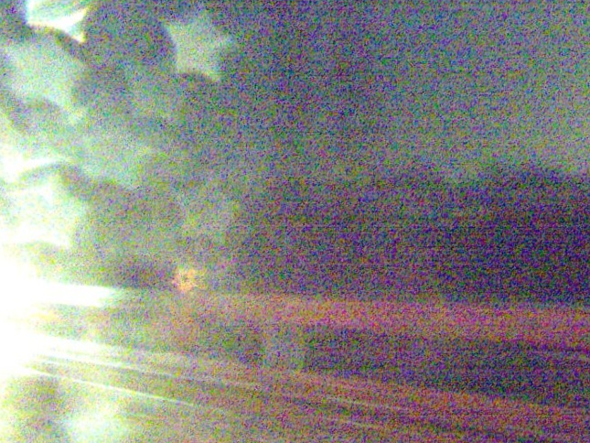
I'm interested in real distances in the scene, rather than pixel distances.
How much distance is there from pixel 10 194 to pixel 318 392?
2533cm

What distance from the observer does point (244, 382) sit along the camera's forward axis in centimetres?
1606

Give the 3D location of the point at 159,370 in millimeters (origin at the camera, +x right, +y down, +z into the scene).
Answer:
(-2473, 2754, 18111)

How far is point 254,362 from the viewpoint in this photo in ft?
62.9

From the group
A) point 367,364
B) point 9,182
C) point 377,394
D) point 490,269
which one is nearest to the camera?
point 377,394

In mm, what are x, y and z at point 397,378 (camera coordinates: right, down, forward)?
(1849, 2735, 16202)

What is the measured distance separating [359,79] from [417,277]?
53752 millimetres

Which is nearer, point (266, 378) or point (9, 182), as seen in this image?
point (266, 378)

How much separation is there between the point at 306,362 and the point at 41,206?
20294mm

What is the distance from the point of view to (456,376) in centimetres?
1627

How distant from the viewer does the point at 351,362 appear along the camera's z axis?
704 inches

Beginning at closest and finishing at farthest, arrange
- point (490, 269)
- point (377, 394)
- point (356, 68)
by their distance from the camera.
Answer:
1. point (377, 394)
2. point (356, 68)
3. point (490, 269)

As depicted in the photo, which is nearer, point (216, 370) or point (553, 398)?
point (553, 398)

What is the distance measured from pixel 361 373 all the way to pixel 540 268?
5714 centimetres

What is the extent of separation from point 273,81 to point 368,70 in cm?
223

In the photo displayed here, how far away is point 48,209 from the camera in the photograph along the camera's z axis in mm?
35555

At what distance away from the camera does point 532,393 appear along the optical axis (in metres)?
15.3

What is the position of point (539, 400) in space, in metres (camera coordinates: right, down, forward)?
(4.01, 2.87, 14.52)

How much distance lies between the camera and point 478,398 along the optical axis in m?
14.5

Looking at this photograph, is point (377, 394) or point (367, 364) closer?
point (377, 394)

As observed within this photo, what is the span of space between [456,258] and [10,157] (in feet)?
146

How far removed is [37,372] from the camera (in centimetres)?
814

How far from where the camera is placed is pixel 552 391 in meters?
15.5
